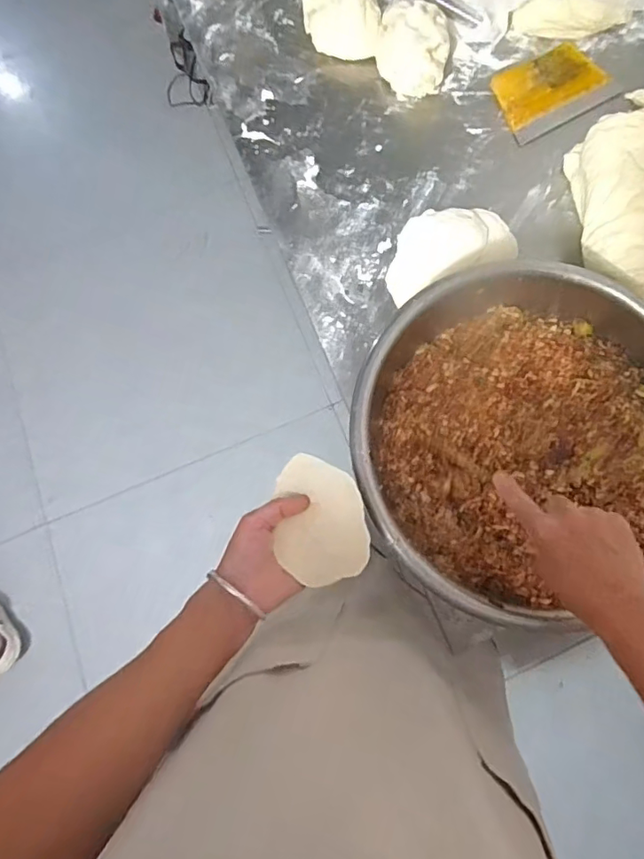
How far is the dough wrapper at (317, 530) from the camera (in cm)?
50.9
